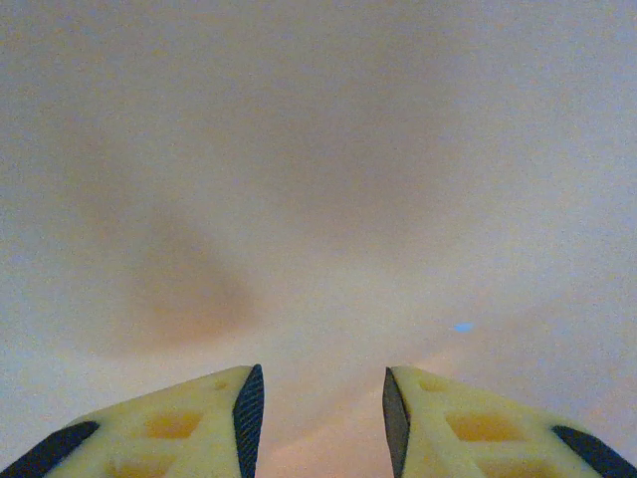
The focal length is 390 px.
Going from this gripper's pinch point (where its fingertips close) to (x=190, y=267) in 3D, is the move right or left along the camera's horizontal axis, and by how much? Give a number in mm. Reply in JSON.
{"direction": "left", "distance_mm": 30}

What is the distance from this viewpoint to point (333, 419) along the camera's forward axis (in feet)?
0.487

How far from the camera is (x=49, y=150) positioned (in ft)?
0.209

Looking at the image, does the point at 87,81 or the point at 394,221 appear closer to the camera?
the point at 87,81

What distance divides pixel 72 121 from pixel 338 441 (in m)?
0.149

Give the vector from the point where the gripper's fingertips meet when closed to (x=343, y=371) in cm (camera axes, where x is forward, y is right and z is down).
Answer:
(3.8, 0.8, 1.6)

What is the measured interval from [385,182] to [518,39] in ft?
0.142

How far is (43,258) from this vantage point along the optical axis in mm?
73

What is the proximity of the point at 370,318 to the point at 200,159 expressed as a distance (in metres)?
0.074

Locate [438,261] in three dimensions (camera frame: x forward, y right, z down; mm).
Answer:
(121, 37, 7)

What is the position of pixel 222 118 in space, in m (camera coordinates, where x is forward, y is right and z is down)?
(0.072, -0.018, -0.022)

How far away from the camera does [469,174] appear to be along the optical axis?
10.5cm

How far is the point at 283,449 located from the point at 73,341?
0.302ft

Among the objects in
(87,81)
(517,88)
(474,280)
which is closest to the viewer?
(87,81)

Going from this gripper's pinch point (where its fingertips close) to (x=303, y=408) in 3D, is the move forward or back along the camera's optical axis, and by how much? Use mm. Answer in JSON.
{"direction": "forward", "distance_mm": 40}

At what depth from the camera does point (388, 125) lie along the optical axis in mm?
87

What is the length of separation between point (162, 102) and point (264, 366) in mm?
79

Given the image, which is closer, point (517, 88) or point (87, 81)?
point (87, 81)

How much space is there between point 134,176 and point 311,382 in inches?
3.47

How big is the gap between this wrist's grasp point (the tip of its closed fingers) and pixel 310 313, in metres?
0.018

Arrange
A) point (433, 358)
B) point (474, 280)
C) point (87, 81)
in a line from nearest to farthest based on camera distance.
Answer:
1. point (87, 81)
2. point (474, 280)
3. point (433, 358)

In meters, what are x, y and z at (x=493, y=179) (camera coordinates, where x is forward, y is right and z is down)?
(0.110, 0.049, -0.017)

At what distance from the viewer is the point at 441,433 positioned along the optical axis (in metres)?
0.062

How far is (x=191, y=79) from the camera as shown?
6.6cm

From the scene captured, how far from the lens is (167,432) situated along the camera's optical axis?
0.238ft

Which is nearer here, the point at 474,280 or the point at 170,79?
the point at 170,79

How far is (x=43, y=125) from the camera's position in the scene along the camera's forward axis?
0.201ft
